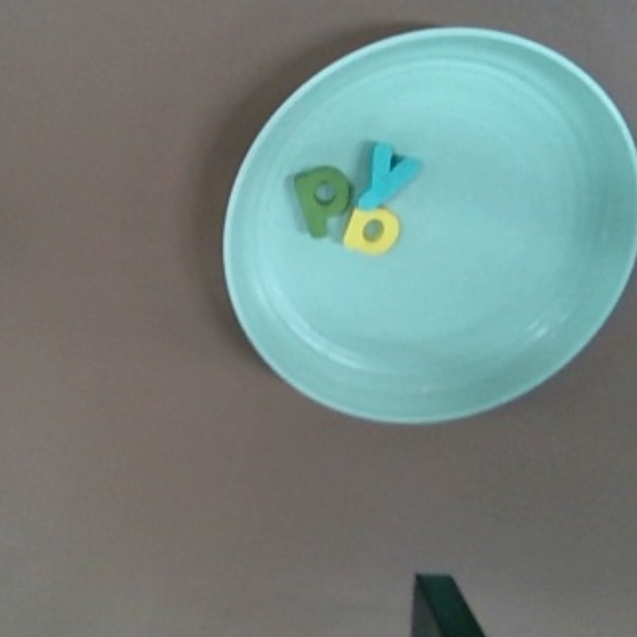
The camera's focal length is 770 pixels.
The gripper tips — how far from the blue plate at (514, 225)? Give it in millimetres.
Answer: 281 mm
